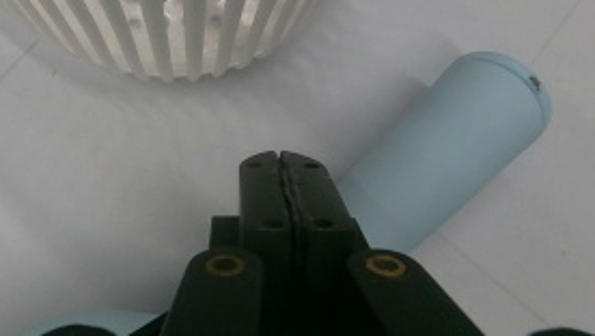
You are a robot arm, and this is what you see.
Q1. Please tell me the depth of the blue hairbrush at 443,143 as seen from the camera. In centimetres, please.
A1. about 13.1 cm

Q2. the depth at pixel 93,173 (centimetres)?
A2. about 12.7 cm

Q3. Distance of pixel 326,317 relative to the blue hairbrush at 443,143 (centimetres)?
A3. about 7.2 cm

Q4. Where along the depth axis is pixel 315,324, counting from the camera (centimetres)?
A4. about 7.5 cm

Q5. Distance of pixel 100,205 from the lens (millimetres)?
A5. about 126 mm

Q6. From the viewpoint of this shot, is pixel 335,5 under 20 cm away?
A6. yes

